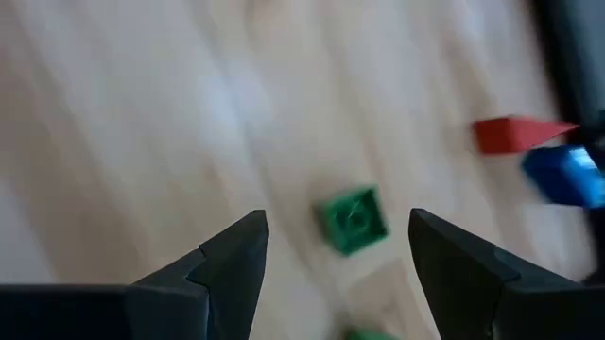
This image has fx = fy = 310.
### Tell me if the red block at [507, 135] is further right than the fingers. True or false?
true

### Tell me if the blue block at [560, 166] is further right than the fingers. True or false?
true

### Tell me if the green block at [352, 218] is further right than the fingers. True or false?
true

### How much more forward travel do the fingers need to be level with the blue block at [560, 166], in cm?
10.9

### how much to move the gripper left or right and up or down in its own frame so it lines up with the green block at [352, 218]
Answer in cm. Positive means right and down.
[1.5, 3.0]

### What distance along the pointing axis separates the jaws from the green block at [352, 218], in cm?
6.0

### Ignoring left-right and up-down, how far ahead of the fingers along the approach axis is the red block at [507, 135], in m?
0.107

